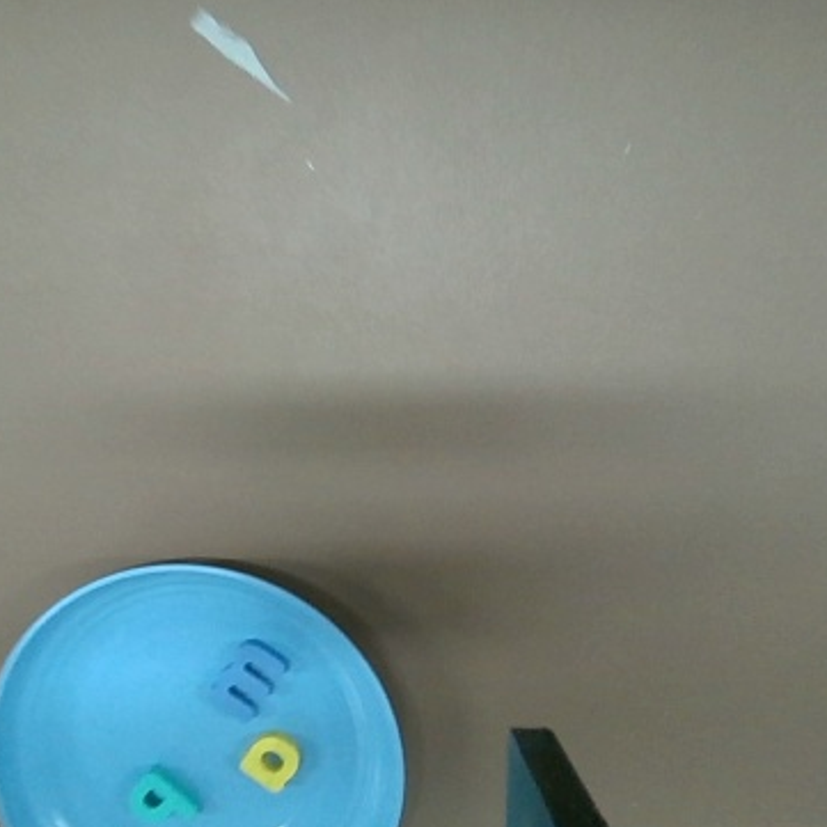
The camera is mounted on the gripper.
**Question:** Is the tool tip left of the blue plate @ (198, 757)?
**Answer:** no

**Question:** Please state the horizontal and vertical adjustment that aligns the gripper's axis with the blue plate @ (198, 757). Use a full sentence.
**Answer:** In the gripper's own frame, pointing the fingers straight at the blue plate @ (198, 757) calls for a shift of 4.2 cm left and 12.9 cm down.

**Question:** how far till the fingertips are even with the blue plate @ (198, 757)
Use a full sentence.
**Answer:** The fingertips would draw even with the blue plate @ (198, 757) after a forward move of 25.8 cm.

